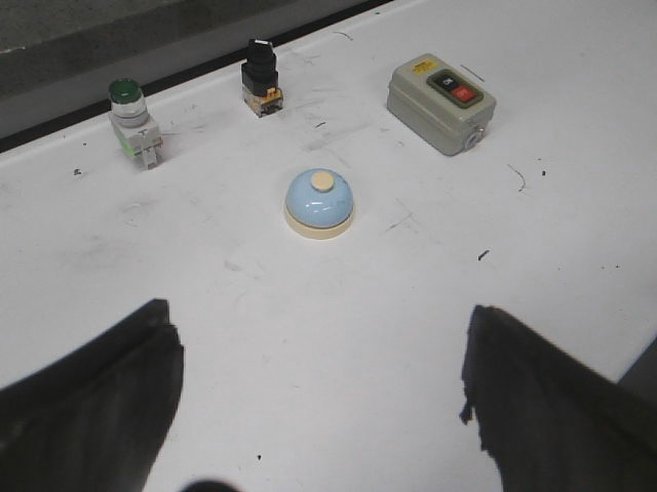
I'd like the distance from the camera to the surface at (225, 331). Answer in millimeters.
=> approximately 377 mm
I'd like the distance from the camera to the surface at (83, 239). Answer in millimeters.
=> approximately 415 mm
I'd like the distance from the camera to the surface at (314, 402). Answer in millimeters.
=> approximately 352 mm
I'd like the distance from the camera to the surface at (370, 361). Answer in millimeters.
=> approximately 373 mm
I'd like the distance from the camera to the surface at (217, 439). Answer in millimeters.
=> approximately 333 mm
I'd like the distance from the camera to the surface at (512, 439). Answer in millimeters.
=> approximately 93 mm
